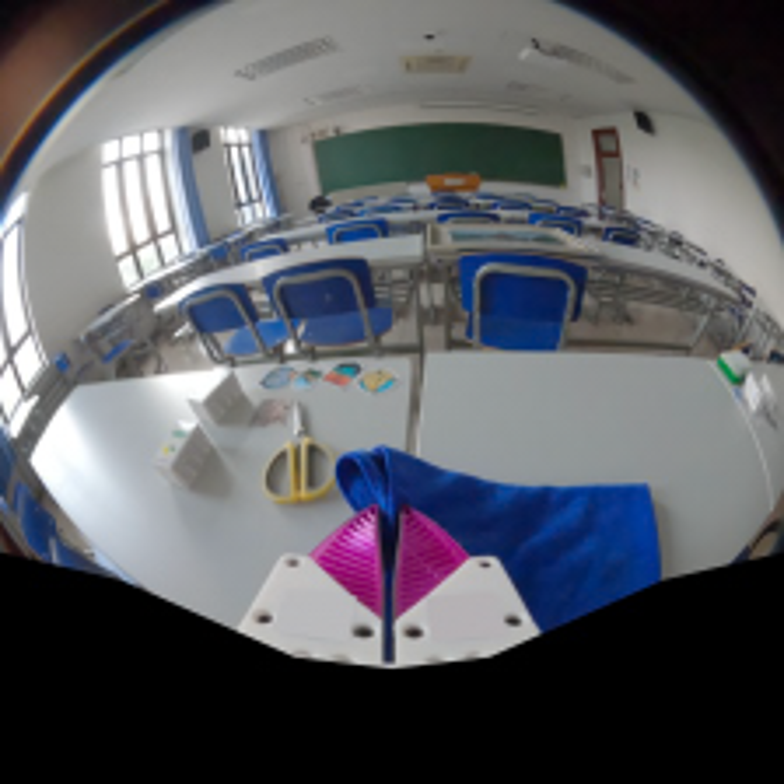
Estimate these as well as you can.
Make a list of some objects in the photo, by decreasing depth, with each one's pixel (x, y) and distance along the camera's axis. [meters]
- blue curtain: [267, 183]; 4.993 m
- green chalkboard: [404, 152]; 4.931 m
- blue chair: [365, 229]; 1.671 m
- blue chair: [260, 250]; 1.635 m
- blue chair: [572, 225]; 1.447 m
- blue chair: [628, 236]; 1.384 m
- blue chair: [211, 309]; 1.012 m
- blue chair: [320, 302]; 0.994 m
- blue chair: [512, 302]; 0.824 m
- colorful sticker: [281, 376]; 0.456 m
- colorful sticker: [341, 376]; 0.436 m
- colorful sticker: [379, 379]; 0.418 m
- yellow-handled scissors: [288, 474]; 0.299 m
- white box: [187, 449]; 0.299 m

